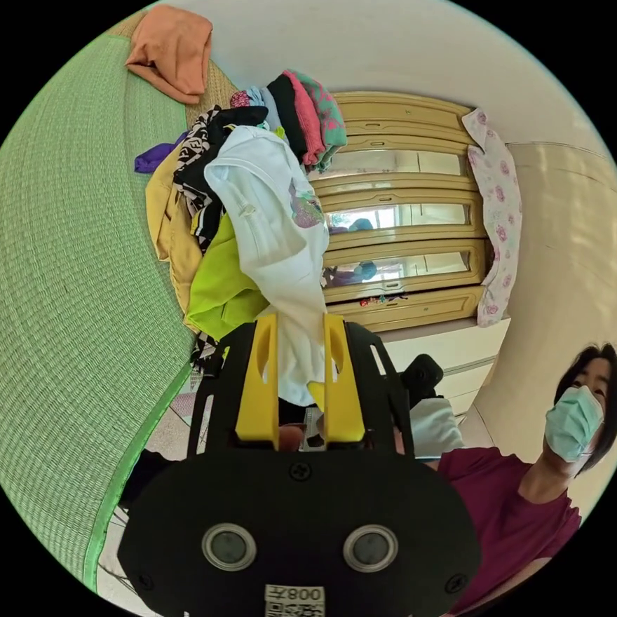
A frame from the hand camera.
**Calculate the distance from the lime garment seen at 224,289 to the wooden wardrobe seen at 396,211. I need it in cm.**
The distance is about 132.4 cm.

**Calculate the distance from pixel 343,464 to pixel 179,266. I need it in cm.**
The distance is about 31.5 cm.

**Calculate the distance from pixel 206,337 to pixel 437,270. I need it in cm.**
The distance is about 161.4 cm.

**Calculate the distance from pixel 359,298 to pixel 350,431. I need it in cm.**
The distance is about 143.2 cm.

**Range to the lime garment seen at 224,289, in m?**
The depth is 0.276 m.

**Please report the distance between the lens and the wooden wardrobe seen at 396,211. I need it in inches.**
Roughly 46.7 in.

